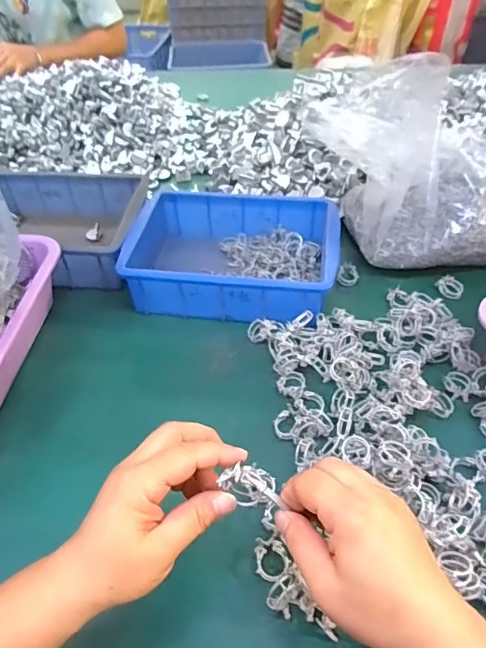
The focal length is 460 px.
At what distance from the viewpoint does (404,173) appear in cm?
55.9

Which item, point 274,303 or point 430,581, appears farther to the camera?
point 274,303

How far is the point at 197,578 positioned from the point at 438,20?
2.73 m

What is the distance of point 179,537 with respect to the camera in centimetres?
27.0

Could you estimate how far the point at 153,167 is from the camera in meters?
0.78

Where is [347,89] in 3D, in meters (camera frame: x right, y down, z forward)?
(0.183, -0.411, 0.826)

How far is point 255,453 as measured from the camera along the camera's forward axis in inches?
16.78

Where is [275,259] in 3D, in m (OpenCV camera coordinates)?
(0.041, -0.082, 0.596)

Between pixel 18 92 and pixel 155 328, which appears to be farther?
pixel 18 92

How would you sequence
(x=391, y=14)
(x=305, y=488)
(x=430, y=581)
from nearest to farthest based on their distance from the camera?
(x=430, y=581)
(x=305, y=488)
(x=391, y=14)

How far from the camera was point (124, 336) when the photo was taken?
1.735 ft

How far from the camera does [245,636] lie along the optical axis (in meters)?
0.33

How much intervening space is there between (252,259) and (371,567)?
43.1 cm

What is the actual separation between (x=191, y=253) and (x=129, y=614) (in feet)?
1.46

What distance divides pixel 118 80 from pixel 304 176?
39.8 cm

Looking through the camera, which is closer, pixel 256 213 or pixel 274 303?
pixel 274 303

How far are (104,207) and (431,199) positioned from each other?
44.8cm

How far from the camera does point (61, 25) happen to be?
3.719 feet

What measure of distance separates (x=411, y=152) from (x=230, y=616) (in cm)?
52.6

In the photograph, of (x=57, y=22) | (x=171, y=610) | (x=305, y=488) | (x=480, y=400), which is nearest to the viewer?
(x=305, y=488)

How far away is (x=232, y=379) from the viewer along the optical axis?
19.21 inches

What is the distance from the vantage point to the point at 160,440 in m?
0.29

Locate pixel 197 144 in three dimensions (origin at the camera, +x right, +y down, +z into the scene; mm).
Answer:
(-82, -321, 842)
